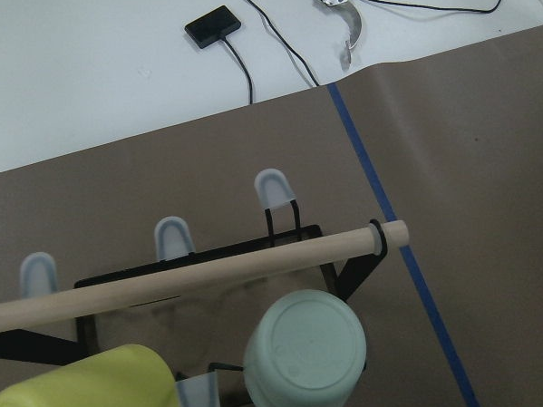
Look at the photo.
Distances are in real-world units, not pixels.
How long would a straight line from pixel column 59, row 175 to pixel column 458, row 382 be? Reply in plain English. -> Around 16.8in.
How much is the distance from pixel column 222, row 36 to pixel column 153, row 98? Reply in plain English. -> About 5.7in apart.
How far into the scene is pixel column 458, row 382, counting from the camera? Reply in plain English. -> 13.9in, roughly.
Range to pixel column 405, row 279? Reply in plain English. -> It's 15.2in away.
